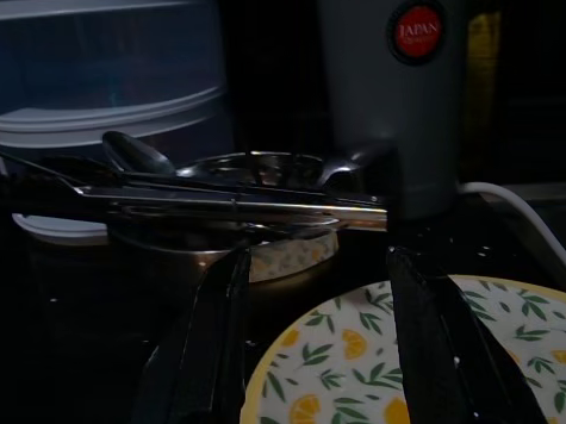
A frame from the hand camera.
What's the depth of the spot at 271,422 in this frame? Round it. Answer in a sentence.
As far as I can tell, the spot at 271,422 is 21 cm from the camera.
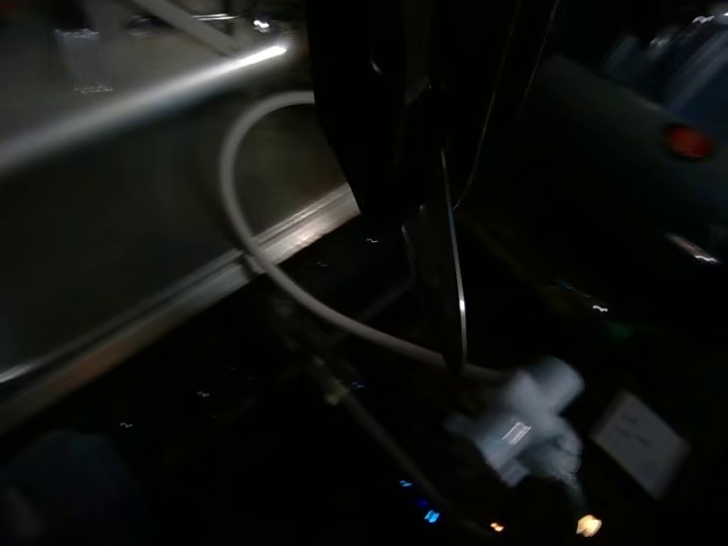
What's the depth of the spot at 267,84 in this frame? Round it. Answer in a sentence.
As far as I can tell, the spot at 267,84 is 48 cm from the camera.
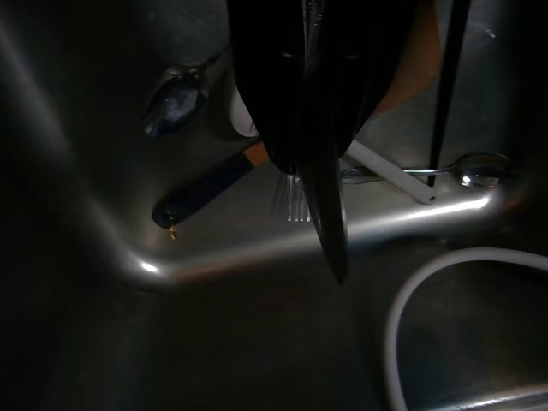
What's the depth of the spot at 39,190 in this frame? Round it. Answer in a sentence.
As far as I can tell, the spot at 39,190 is 27 cm from the camera.
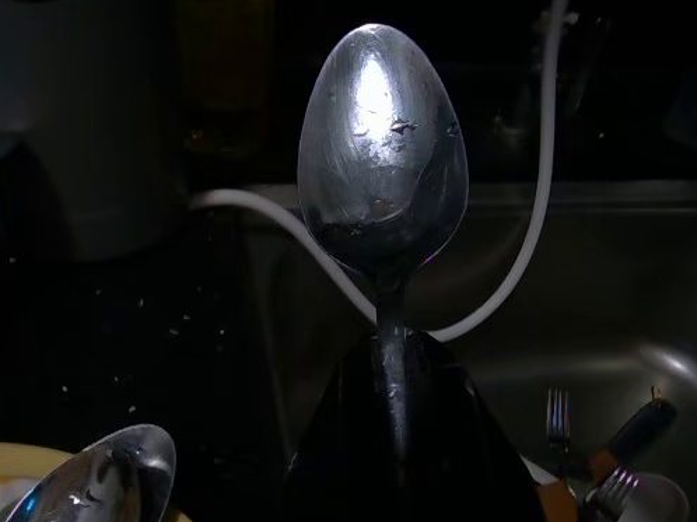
What's the depth of the spot at 410,104 in this frame? Round it. Answer in a sentence.
As far as I can tell, the spot at 410,104 is 11 cm from the camera.
